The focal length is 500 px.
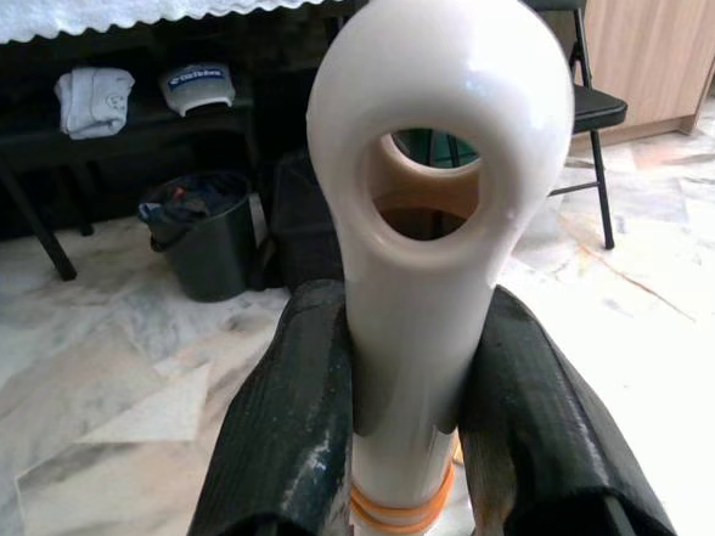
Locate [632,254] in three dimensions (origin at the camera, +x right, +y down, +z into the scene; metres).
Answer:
(0.726, -0.035, 1.276)

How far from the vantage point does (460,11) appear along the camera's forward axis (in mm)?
70

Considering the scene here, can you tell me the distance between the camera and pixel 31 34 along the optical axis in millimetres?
1136

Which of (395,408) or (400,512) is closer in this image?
(395,408)

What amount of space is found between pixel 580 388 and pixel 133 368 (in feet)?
3.97

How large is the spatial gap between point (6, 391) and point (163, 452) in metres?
0.45

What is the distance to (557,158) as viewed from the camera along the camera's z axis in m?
0.07

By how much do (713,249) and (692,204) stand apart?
8.69 inches

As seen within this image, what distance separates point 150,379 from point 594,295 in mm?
1049

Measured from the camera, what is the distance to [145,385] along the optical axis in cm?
108.4

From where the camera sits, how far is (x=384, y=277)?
0.207 feet

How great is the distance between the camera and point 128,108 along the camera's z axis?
1230 millimetres

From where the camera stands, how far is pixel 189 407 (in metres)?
1.03

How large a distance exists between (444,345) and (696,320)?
126.5 cm

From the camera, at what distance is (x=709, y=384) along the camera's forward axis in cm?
96.2

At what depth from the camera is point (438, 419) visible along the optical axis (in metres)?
0.08

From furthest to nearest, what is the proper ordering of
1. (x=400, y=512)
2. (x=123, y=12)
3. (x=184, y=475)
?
(x=123, y=12) > (x=184, y=475) > (x=400, y=512)

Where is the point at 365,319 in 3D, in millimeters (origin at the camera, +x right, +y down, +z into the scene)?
(1, 7, 70)

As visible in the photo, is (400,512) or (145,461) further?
(145,461)

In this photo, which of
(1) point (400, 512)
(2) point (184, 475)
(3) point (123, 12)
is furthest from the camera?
(3) point (123, 12)

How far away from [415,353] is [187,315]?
1.27m

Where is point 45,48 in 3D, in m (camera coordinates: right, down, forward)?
(-0.739, -0.521, 1.173)

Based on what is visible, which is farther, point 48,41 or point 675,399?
point 48,41
